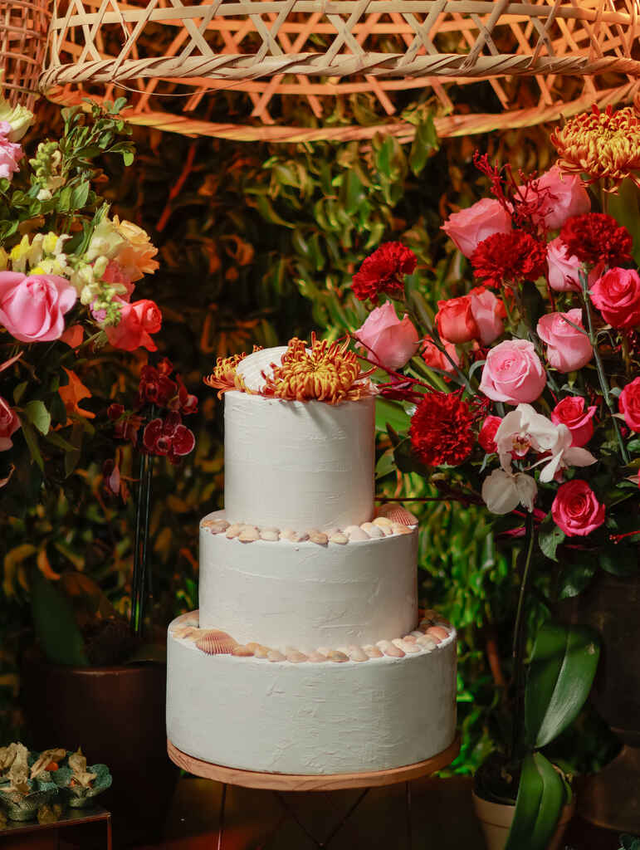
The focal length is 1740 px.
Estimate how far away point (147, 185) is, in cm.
210.8
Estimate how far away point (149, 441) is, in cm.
182.9
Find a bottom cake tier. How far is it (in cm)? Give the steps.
Location: (310, 709)
Edge pixels: (167, 704), (455, 711)
Size in pixels = √((455 − 167)² + (711 − 704)²) = 288 px
Real size ≈ 26.2 cm
Depth = focal length × real size / size in pixels = 1740 × 26.2 / 288 = 158.3 cm
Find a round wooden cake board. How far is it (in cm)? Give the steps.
Location: (312, 779)
Edge pixels: (179, 767), (455, 756)
Size in pixels = √((455 − 179)² + (767 − 756)²) = 276 px
Real size ≈ 25.0 cm
Depth = focal length × real size / size in pixels = 1740 × 25.0 / 276 = 157.6 cm
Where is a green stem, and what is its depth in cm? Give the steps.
Location: (520, 640)
Edge pixels: (511, 759), (529, 512)
Size in pixels = √((529 − 511)² + (759 − 512)²) = 248 px
Real size ≈ 24.8 cm
Depth = focal length × real size / size in pixels = 1740 × 24.8 / 248 = 174.0 cm
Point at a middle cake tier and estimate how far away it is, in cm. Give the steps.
Location: (308, 589)
Edge pixels: (201, 584), (417, 593)
Size in pixels = √((417 − 201)² + (593 − 584)²) = 216 px
Real size ≈ 19.9 cm
Depth = focal length × real size / size in pixels = 1740 × 19.9 / 216 = 160.3 cm
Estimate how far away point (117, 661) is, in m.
1.848
